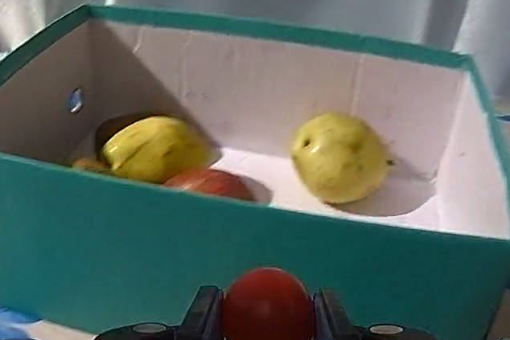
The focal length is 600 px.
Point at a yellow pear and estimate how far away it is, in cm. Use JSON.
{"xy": [339, 157], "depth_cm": 39.2}
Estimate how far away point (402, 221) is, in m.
0.410
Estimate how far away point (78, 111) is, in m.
0.448
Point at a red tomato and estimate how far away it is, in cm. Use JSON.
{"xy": [267, 313], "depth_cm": 13.0}
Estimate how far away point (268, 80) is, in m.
0.435
